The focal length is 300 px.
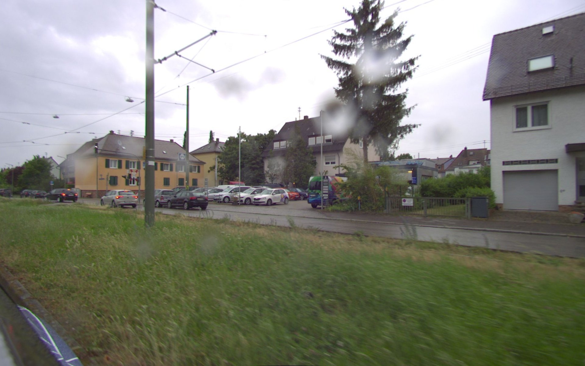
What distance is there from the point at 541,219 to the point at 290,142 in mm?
34064

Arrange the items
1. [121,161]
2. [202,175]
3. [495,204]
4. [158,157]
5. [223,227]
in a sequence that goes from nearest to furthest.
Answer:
[223,227]
[495,204]
[121,161]
[158,157]
[202,175]

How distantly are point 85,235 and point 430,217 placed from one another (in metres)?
15.4

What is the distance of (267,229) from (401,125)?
44.4 feet

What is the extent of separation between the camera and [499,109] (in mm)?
16817

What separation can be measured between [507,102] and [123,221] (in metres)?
19.3

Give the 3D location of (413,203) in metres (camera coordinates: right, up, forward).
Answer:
(6.99, -1.18, 16.93)

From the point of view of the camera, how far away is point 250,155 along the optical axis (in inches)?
2081

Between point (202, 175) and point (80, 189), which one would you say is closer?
point (80, 189)

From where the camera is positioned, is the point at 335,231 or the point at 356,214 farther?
the point at 356,214

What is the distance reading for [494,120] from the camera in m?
17.0

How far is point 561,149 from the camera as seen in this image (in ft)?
49.6

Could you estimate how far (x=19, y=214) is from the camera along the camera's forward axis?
12.4 metres

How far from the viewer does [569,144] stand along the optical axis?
47.0 ft

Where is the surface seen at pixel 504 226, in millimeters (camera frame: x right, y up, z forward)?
(8965, -1770, 12567)

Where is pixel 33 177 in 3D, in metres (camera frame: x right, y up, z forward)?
(-58.14, 1.03, 69.53)

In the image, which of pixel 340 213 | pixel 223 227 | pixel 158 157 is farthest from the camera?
pixel 158 157

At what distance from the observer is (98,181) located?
48.1 meters

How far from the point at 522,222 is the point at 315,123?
133 ft

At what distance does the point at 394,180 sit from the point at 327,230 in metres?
11.4

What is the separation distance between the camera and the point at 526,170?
16284 mm

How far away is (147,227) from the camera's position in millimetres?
8569

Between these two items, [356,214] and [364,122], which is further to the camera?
[364,122]
